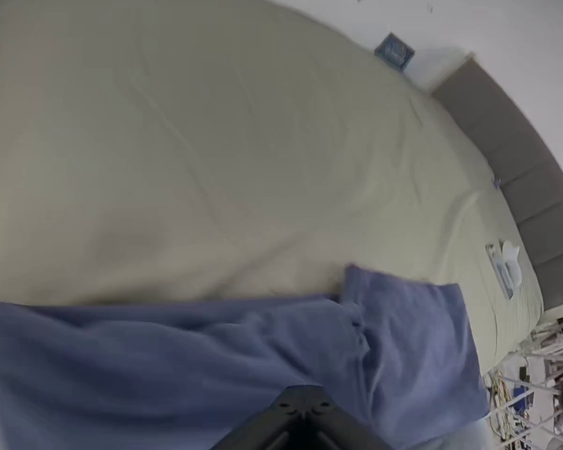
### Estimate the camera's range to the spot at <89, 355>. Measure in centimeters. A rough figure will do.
Around 10cm.

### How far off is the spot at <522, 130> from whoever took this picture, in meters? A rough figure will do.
The camera is 0.70m from the spot at <522, 130>.

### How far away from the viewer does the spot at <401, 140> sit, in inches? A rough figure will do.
I'd estimate 19in.

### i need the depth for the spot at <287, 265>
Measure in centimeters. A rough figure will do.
It's 21cm away.

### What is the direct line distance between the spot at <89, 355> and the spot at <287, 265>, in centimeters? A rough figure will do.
Somewhere around 15cm.

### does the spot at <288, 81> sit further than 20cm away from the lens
yes

